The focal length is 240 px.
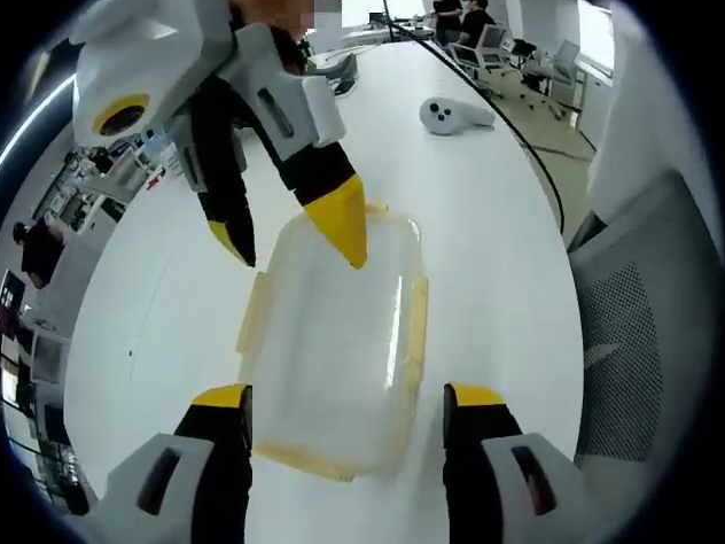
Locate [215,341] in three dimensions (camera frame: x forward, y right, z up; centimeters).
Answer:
(22.9, -16.5, -7.8)

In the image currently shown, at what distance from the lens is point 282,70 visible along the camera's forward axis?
2.74 inches

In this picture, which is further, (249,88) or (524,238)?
(524,238)

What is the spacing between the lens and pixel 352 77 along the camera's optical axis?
1.762 ft

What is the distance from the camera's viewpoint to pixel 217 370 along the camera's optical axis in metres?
0.211

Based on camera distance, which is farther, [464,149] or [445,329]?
[464,149]

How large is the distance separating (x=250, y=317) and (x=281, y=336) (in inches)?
1.83

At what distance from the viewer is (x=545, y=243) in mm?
211

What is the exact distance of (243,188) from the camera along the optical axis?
0.155 meters

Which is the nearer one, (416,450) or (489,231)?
(416,450)

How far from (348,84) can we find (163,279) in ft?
2.076

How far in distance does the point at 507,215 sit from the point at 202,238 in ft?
1.406

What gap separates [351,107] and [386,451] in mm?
583

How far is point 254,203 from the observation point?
13.01 inches

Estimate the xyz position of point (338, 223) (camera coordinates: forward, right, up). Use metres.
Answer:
(0.110, -0.011, 0.022)

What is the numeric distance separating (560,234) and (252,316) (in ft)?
1.177

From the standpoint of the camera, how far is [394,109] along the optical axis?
406mm

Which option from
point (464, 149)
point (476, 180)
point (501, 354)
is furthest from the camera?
point (464, 149)

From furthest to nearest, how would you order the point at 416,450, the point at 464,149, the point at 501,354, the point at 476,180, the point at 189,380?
the point at 464,149, the point at 476,180, the point at 189,380, the point at 501,354, the point at 416,450

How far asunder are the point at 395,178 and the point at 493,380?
0.254 metres

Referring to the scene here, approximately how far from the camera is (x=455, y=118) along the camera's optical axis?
0.312 m

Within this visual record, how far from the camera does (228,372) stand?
8.19 inches

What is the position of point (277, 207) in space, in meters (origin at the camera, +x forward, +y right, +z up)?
(0.313, -0.117, 0.089)
